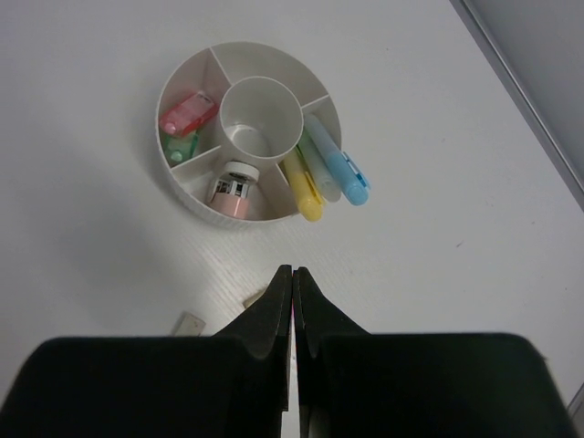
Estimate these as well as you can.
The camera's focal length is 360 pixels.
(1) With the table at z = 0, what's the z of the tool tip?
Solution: The drop is 21.6 cm.
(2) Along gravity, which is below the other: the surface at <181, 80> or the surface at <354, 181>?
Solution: It's the surface at <181, 80>.
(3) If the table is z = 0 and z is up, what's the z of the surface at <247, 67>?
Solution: Its height is 7.0 cm.
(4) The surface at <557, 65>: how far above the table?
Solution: It's 3.2 cm up.
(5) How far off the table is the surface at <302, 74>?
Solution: It's 8.9 cm up.
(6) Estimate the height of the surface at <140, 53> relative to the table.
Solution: Its height is 0.0 cm.
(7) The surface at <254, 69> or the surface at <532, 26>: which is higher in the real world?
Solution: It's the surface at <254, 69>.
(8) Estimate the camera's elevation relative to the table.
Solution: The camera is at 36.0 cm.
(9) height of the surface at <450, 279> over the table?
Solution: Its height is 0.0 cm.
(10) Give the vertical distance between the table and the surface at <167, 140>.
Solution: It's 8.5 cm up.
